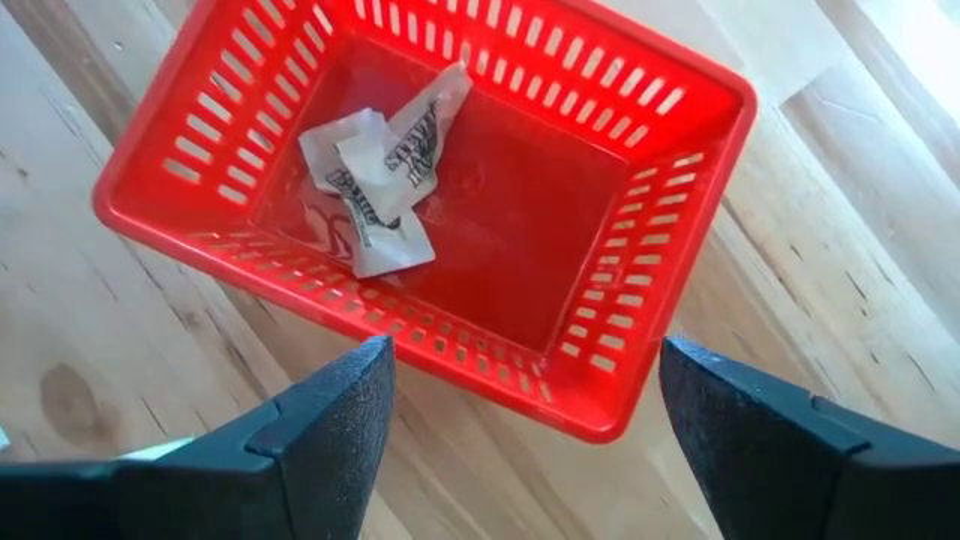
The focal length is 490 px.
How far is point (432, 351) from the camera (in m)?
0.132
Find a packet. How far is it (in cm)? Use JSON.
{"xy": [392, 155], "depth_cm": 17.4}
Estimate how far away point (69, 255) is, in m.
0.175
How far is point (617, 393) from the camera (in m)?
0.134
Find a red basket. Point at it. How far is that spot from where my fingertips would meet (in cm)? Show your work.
Where the fingertips would meet: at (534, 355), depth ≈ 10.9 cm
Red basket: at (594, 143), depth ≈ 19.0 cm
Ahead = object depth − fingertip depth = 19.0 − 10.9 = 8.1 cm
Right of the fingertips ≈ 3.2 cm
Down from the fingertips ≈ -6.9 cm
Straight-line distance = √(ahead² + right² + down²) = √(8.1² + 3.2² + (-6.9)²) = 11.1 cm
